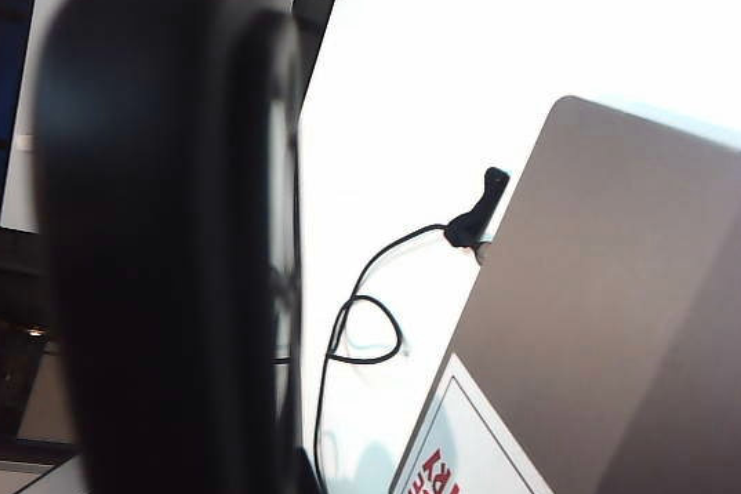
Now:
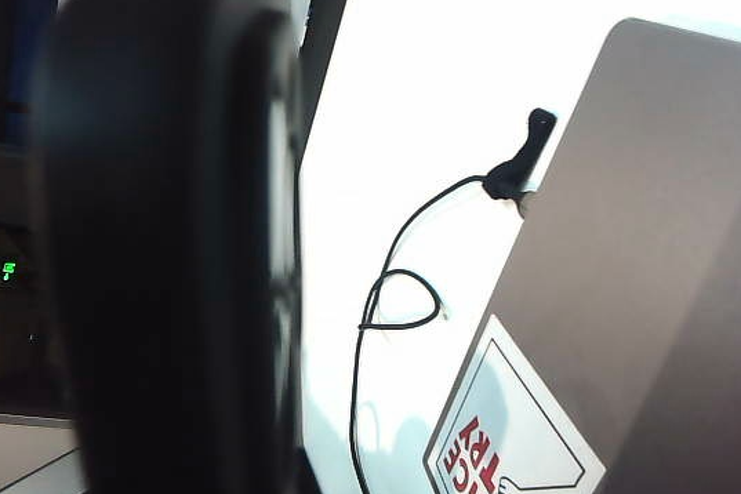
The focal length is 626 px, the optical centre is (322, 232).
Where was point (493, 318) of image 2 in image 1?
[454, 356]
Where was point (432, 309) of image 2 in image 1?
[394, 344]
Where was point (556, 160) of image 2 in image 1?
[509, 216]
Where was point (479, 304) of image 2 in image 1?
[439, 345]
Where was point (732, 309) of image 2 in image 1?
[655, 351]
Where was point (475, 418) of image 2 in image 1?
[437, 451]
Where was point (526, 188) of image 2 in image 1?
[483, 238]
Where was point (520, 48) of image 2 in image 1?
[478, 112]
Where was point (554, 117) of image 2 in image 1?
[507, 176]
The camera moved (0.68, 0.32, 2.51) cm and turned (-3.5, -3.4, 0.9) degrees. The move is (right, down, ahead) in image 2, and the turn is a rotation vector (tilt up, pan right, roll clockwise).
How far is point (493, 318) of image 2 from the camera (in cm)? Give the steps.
Match in image 1: (454, 356)
Lens distortion: small
Without the rotation = (454, 356) rotated by (3.5, 3.4, -0.9) degrees = (493, 316)
Disparity in y = 316 − 318 = -2 px, too small to triangulate
Estimated depth ≈ 28.8 cm
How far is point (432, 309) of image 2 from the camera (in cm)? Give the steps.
Match in image 1: (394, 344)
Lens distortion: small
Without the rotation = (394, 344) rotated by (3.5, 3.4, -0.9) degrees = (433, 304)
Disparity in y = 304 − 309 = -5 px, too small to triangulate
Estimated depth ≈ 39.5 cm
